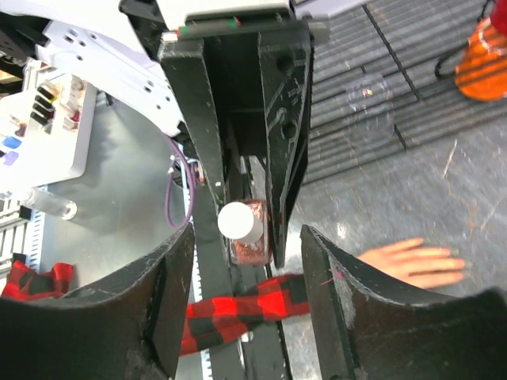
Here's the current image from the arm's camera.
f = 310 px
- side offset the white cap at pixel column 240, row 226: 3 millimeters to the left
